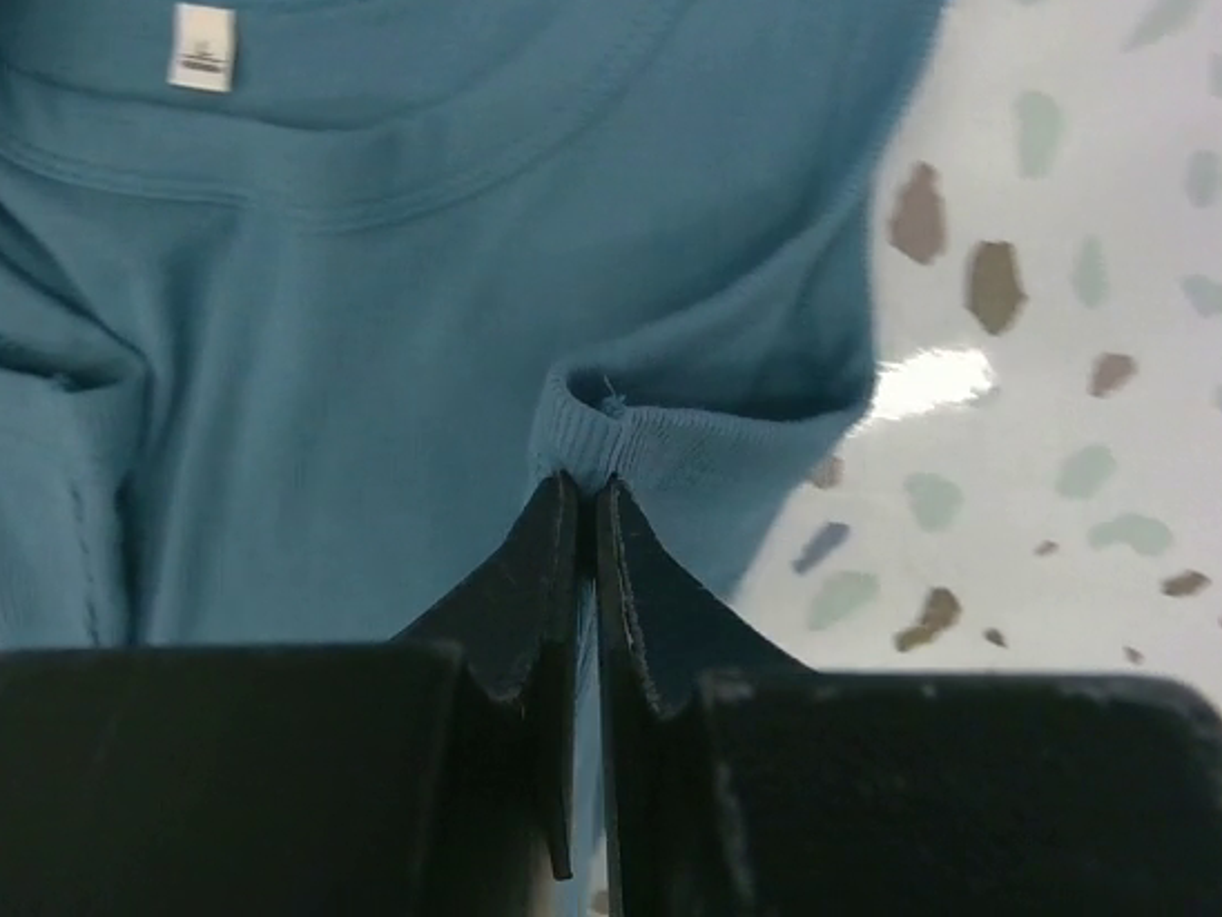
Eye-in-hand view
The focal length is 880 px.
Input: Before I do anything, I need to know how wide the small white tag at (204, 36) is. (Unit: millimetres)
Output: about 12 millimetres
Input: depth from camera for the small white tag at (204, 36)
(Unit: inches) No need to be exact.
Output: about 7 inches
